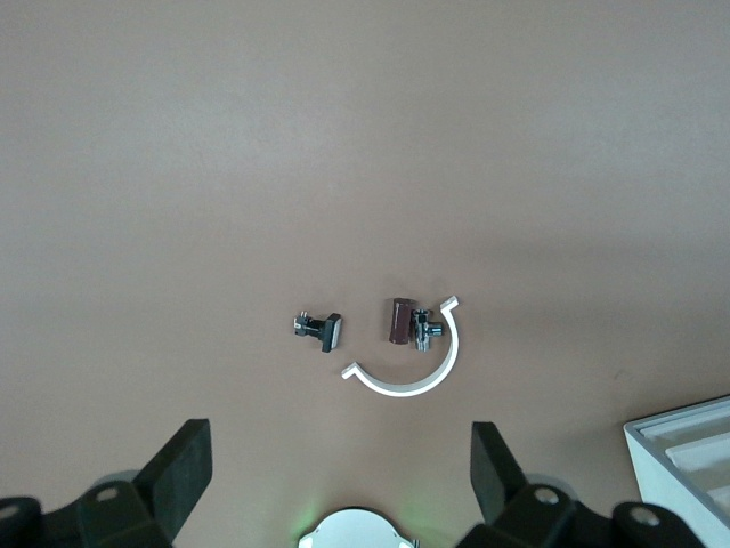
From the camera, how far is the spot at 643,230?
Options: 24 inches | 50 inches
Answer: 24 inches
I'd like the distance from the camera to the spot at 518,80.
Options: 13 inches | 22 inches
Answer: 22 inches
Along the viewing direction, how far away is the spot at 120,282?
Options: 26 inches | 41 inches
Answer: 26 inches
Range to the spot at 353,85?
Options: 42 inches | 12 inches | 23 inches
Answer: 23 inches
how far away is the spot at 412,49 from the spot at 120,282
Options: 43 inches | 10 inches | 21 inches | 90 inches
Answer: 21 inches
Estimate depth: the spot at 412,49.
Options: 48 inches | 22 inches | 10 inches
Answer: 22 inches
The spot at 84,228 is how far from the camera?
Options: 25 inches | 13 inches
Answer: 25 inches
